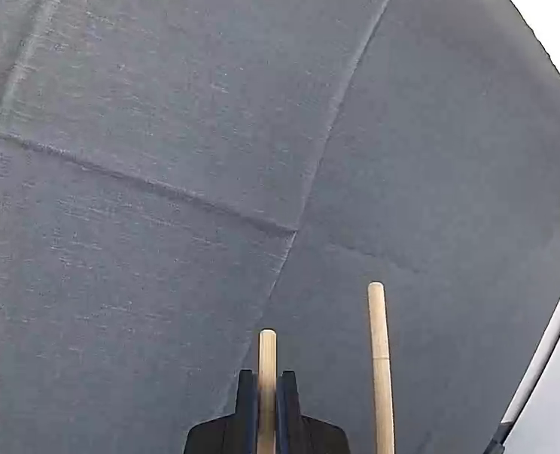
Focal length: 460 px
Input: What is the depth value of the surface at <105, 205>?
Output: 246 mm.
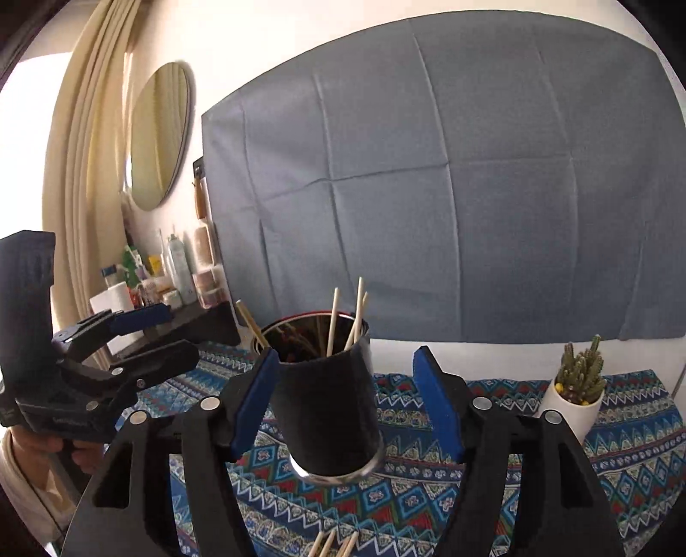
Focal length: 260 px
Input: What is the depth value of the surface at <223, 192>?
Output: 584 mm.
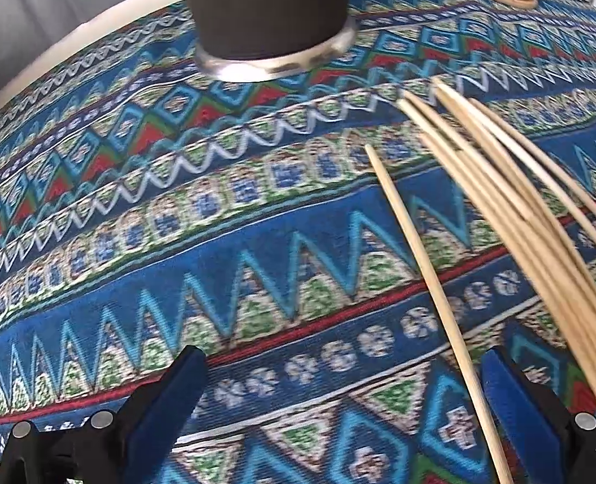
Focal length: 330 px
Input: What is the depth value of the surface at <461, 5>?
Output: 212 mm.
